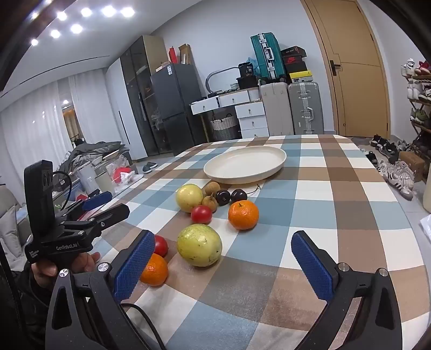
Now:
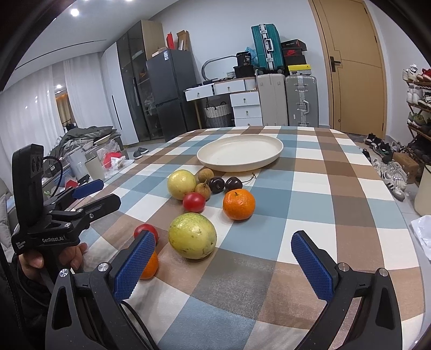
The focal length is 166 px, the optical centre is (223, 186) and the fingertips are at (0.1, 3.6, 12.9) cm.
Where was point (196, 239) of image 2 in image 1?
[203, 247]
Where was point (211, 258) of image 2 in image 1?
[217, 266]
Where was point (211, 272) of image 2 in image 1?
[217, 279]
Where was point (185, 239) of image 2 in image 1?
[192, 247]
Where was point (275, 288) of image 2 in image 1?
[277, 292]
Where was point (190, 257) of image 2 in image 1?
[197, 265]
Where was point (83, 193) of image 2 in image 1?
[93, 205]
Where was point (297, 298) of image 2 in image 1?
[298, 301]
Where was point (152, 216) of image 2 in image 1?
[162, 228]
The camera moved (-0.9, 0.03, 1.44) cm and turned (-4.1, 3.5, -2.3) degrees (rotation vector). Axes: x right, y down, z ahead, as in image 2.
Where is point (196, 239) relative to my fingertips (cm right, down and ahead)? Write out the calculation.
In image 1: (203, 247)
Lens distortion: small
With the camera's turn undone = (203, 247) rotated by (4.1, -3.5, 2.3) degrees = (191, 233)
Disparity in y = 233 − 239 = -6 px, too small to triangulate
Depth ≈ 16.5 cm
Right of the camera ≈ -2.8 cm
Down from the camera ≈ 5.5 cm
Offset = (right, down, depth) − fingertips = (-2.8, 5.5, 16.5) − (0.1, 3.6, 12.9) = (-2.9, 1.9, 3.6) cm
Is that point where the fingertips would close? no
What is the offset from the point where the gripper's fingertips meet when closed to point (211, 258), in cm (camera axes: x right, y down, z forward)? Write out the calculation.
In image 1: (217, 266)
Lens distortion: small
With the camera's turn undone = (217, 266) rotated by (4.1, -3.5, 2.3) degrees = (204, 252)
Disparity in x = 204 − 211 = -7 px, too small to triangulate
Depth ≈ 18.9 cm
Right of the camera ≈ -1.4 cm
Down from the camera ≈ 8.9 cm
Offset = (right, down, depth) − fingertips = (-1.4, 8.9, 18.9) − (0.1, 3.6, 12.9) = (-1.5, 5.3, 6.0) cm
Is that point where the fingertips would close? no
